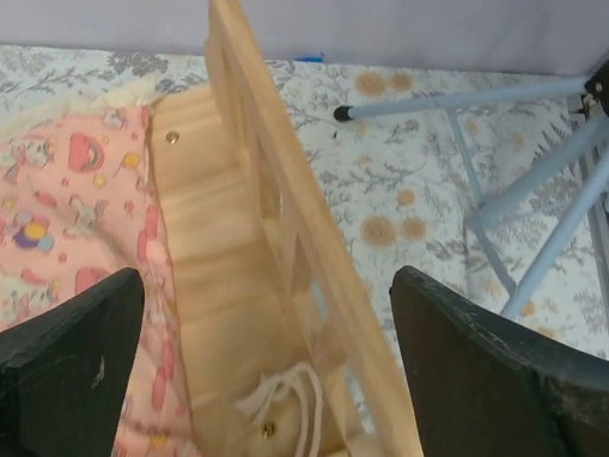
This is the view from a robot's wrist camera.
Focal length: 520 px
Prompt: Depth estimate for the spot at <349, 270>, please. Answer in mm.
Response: The camera is separated from the spot at <349, 270> by 260mm.

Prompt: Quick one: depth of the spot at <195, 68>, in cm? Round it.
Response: The spot at <195, 68> sits 66cm from the camera.

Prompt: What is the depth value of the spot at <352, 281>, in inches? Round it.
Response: The distance between the lens and the spot at <352, 281> is 10in.

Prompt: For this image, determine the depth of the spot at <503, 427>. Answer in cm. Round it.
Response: The spot at <503, 427> is at a depth of 8cm.

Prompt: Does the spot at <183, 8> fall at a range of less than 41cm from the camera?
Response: No.

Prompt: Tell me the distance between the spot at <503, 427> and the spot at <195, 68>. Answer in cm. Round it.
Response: The straight-line distance between the spot at <503, 427> and the spot at <195, 68> is 65cm.

